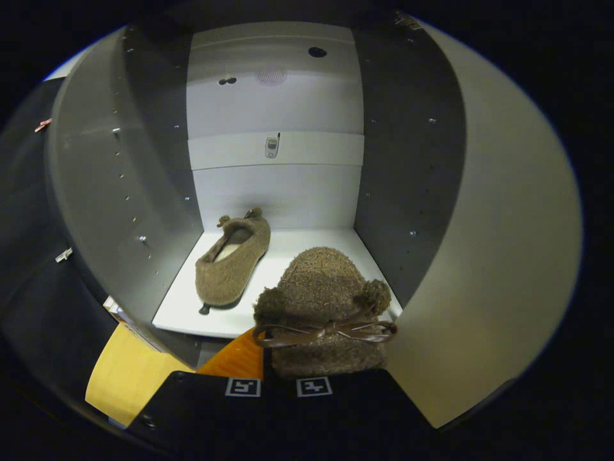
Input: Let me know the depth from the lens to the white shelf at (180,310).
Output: 22.9 cm.
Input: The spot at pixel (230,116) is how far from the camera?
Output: 32.1 cm.
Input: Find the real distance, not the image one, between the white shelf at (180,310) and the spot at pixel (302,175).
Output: 34.6 cm.
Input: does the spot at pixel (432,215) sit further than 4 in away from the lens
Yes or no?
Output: Yes.
